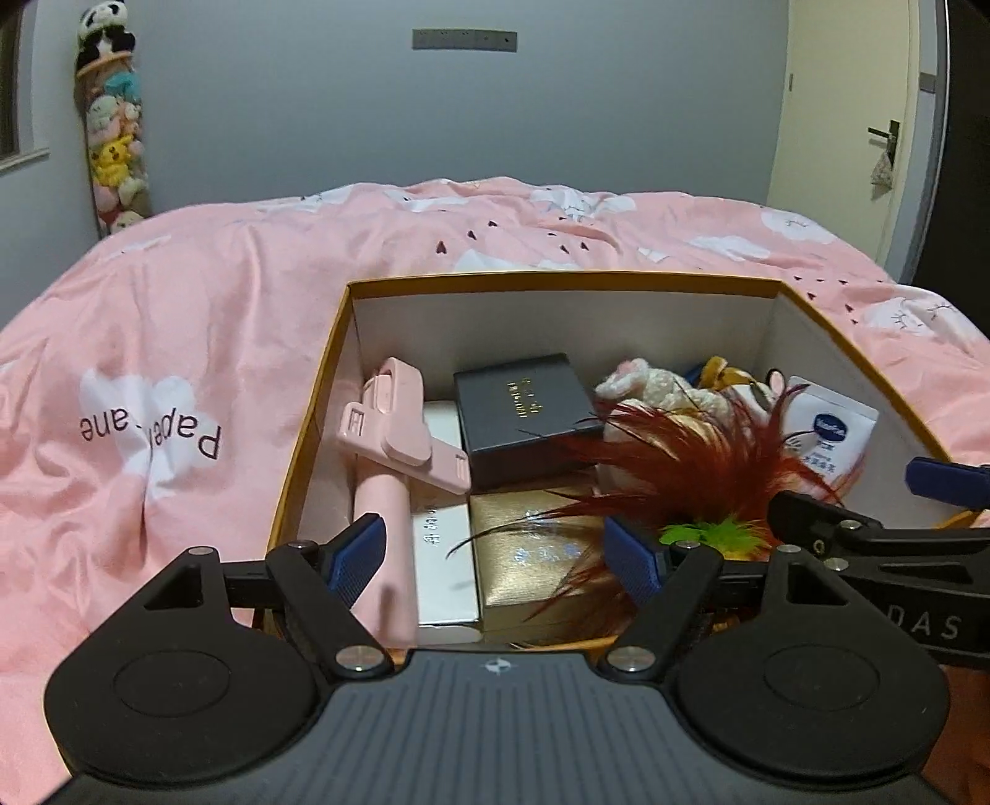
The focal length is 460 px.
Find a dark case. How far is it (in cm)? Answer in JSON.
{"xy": [517, 409], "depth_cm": 25.7}
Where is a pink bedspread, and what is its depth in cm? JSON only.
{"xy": [156, 381], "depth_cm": 26.3}
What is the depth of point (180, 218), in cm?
68.8
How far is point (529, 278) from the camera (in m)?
0.268
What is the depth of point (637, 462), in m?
0.217
